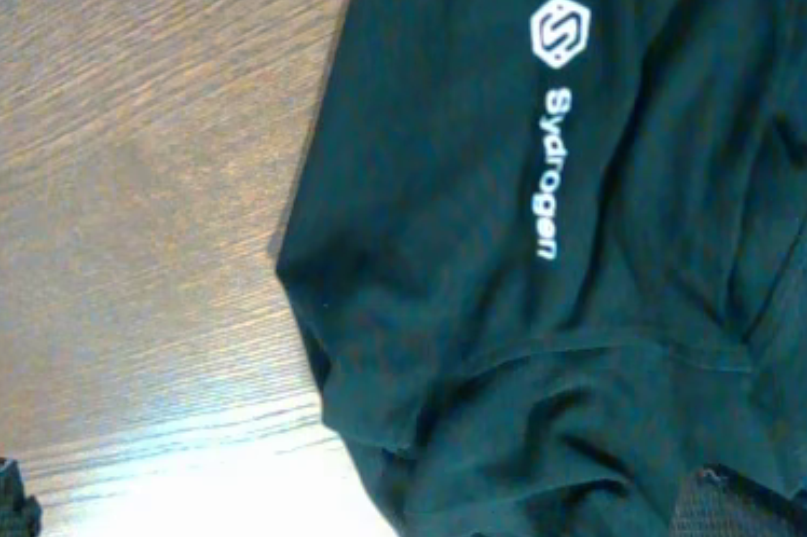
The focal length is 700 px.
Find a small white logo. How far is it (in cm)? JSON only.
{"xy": [562, 18], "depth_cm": 24.5}
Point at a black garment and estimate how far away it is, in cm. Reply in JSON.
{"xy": [624, 225], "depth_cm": 24.1}
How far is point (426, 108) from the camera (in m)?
0.274
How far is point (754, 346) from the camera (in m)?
0.235
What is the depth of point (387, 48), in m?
0.272
